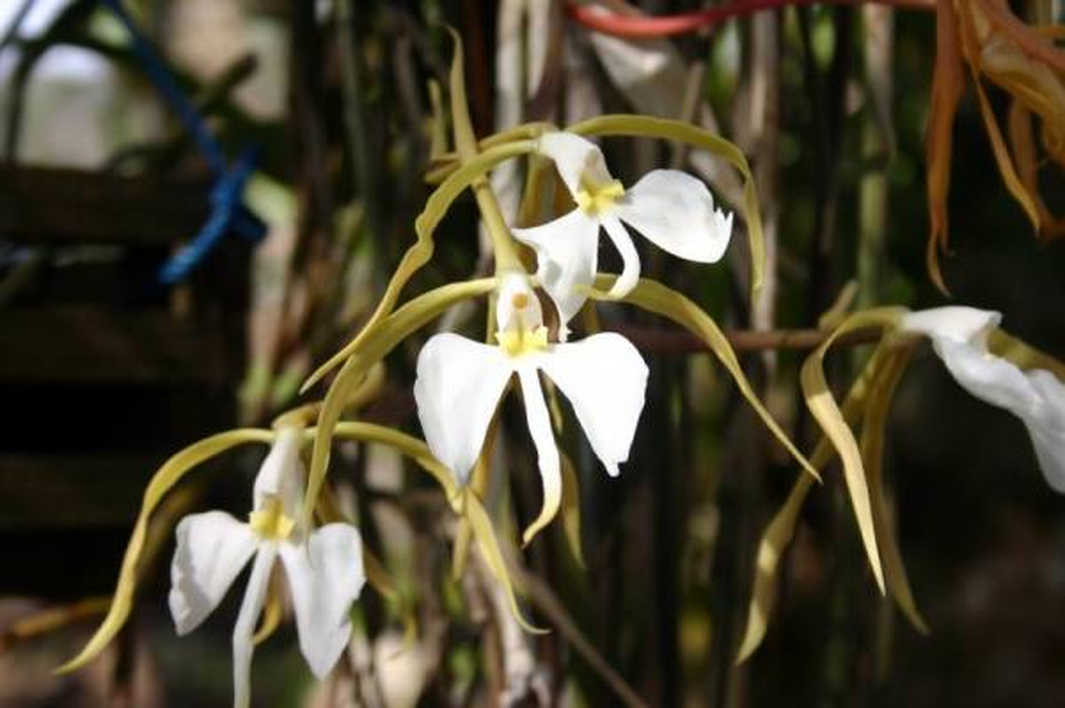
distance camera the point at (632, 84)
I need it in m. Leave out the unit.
0.553

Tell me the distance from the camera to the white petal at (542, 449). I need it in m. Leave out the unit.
0.412

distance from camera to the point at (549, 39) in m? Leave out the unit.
0.531

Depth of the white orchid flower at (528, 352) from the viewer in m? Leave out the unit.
0.421

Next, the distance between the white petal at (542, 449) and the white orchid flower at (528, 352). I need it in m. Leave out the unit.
0.019

